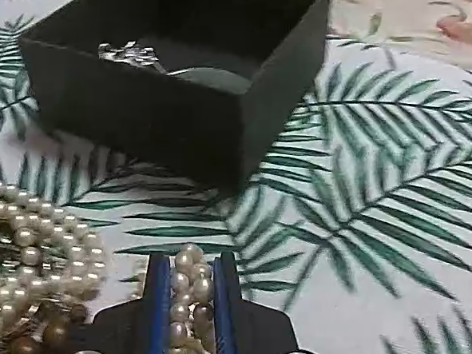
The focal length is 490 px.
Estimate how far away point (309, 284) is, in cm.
18.5
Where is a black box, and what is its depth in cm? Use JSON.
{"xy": [254, 25], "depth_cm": 30.0}
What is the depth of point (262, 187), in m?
0.227
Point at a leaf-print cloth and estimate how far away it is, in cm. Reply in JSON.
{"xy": [440, 223], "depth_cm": 20.2}
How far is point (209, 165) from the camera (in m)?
0.219
